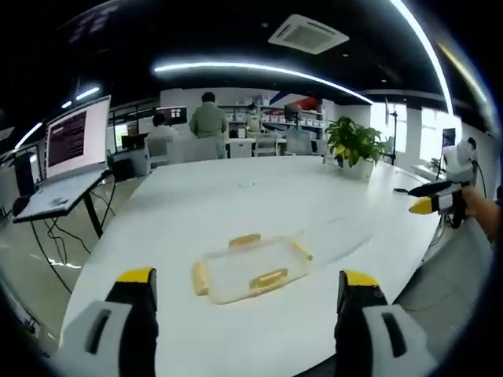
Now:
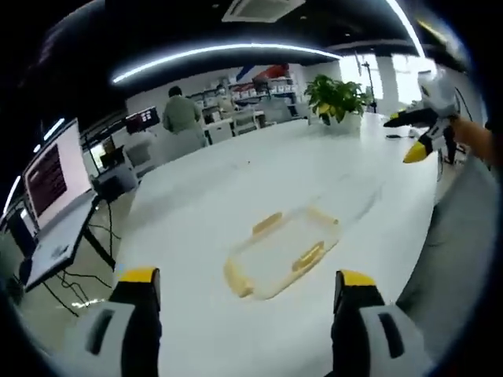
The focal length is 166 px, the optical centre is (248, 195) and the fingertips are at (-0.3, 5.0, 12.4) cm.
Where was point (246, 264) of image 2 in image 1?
[213, 269]
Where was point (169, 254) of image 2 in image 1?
[150, 243]
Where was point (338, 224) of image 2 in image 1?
[312, 260]
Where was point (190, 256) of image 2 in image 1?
[168, 249]
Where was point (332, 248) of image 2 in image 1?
[297, 279]
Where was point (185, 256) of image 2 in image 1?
[164, 248]
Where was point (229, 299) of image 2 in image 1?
[186, 293]
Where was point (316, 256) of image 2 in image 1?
[277, 281]
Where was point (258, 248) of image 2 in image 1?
[228, 259]
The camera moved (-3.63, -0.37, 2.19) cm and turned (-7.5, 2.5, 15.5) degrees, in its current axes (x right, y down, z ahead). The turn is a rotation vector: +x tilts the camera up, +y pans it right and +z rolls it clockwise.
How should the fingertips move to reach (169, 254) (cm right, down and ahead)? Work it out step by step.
Match in image 1: (150, 243)
Lens distortion: too large to triangulate
Depth by eye ≈ 30.2 cm
Right of the camera ≈ -16.5 cm
Down from the camera ≈ 12.4 cm
From the fingertips = (right, down, depth) - fingertips = (-16.5, 12.4, 30.2) - (-0.3, 5.0, 12.4) = (-16.2, 7.4, 17.8) cm
Between the fingers? no
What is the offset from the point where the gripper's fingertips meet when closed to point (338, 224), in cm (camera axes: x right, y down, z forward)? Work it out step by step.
Match in image 1: (312, 260)
Lens distortion: too large to triangulate
Depth by eye ≈ 26.7 cm
Right of the camera ≈ 16.4 cm
Down from the camera ≈ 5.3 cm
From the fingertips = (right, down, depth) - fingertips = (16.4, 5.3, 26.7) - (-0.3, 5.0, 12.4) = (16.7, 0.3, 14.3) cm
Between the fingers? no
